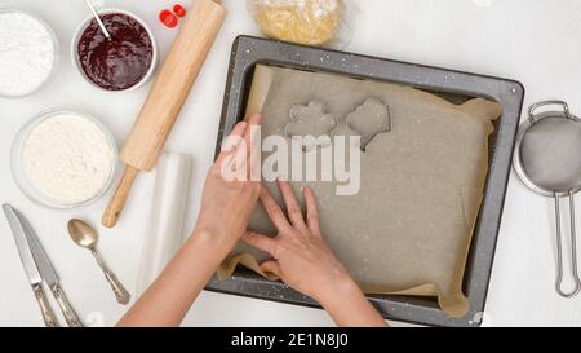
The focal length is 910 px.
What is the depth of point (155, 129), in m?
1.33
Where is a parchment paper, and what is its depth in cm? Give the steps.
Pixel: (394, 182)
Edge pixels: (270, 66), (466, 309)
Apparent size = sqrt((466 - 270)^2 + (309 - 66)^2) = 312 px
Physical size ≈ 45.8 cm
Depth = focal length * physical size / apparent size = 910 * 45.8 / 312 = 133.6 cm
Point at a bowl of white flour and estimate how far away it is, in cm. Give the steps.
Pixel: (63, 159)
Edge pixels: (12, 159), (116, 158)
Apparent size = sqrt((116 - 12)^2 + (159 - 158)^2) = 104 px
Physical size ≈ 15.4 cm
Depth = focal length * physical size / apparent size = 910 * 15.4 / 104 = 134.8 cm
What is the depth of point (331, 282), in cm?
128.2
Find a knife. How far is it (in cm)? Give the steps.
Pixel: (48, 272)
Edge pixels: (17, 210), (75, 326)
Apparent size = sqrt((75 - 17)^2 + (326 - 210)^2) = 130 px
Physical size ≈ 19.6 cm
Depth = focal length * physical size / apparent size = 910 * 19.6 / 130 = 137.2 cm
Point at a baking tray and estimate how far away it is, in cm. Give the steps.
Pixel: (418, 80)
Edge pixels: (240, 36), (491, 261)
Apparent size = sqrt((491 - 240)^2 + (261 - 36)^2) = 337 px
Physical size ≈ 48.2 cm
Depth = focal length * physical size / apparent size = 910 * 48.2 / 337 = 130.2 cm
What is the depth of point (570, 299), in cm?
140.3
